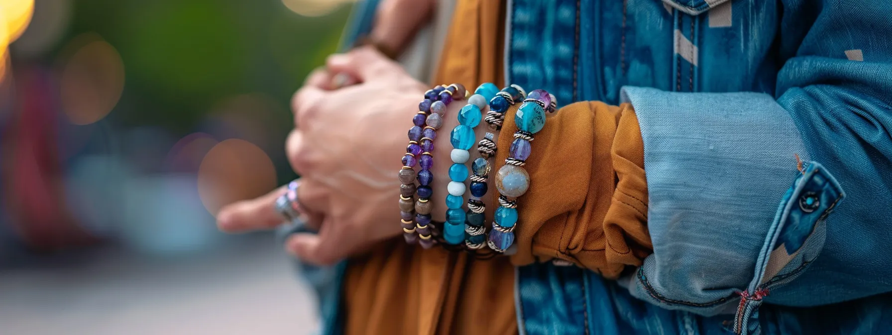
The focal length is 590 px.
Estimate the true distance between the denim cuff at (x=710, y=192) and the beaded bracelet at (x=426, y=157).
14.9 cm
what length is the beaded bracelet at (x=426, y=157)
9.1 cm
